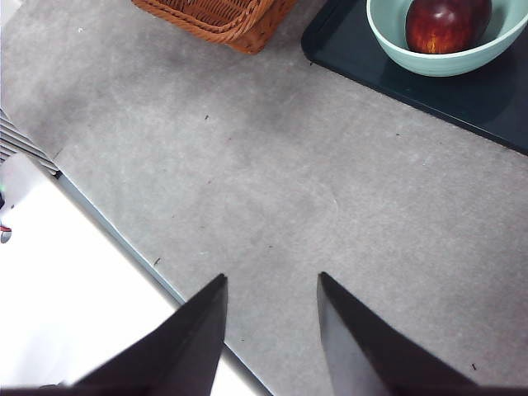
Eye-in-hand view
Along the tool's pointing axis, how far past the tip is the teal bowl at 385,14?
Roughly 24 cm
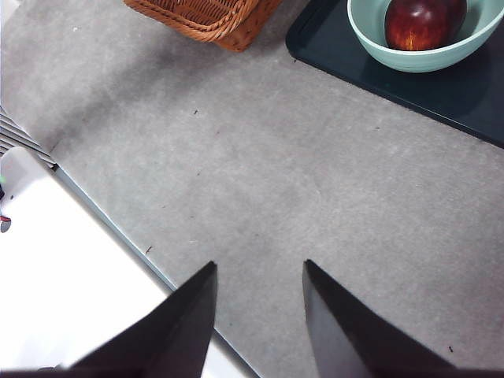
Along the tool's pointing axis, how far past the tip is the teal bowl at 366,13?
Roughly 24 cm
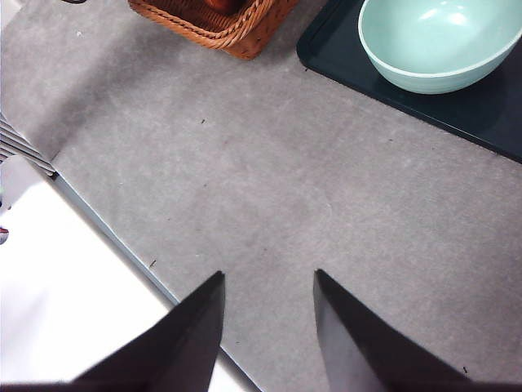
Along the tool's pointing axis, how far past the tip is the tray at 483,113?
Roughly 19 cm
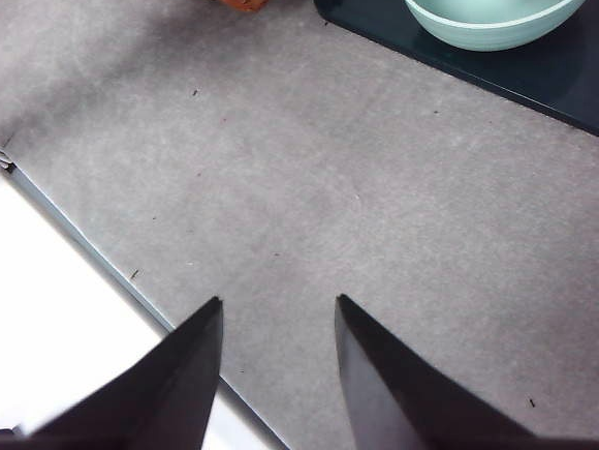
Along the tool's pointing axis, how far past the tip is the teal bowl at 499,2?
Roughly 24 cm
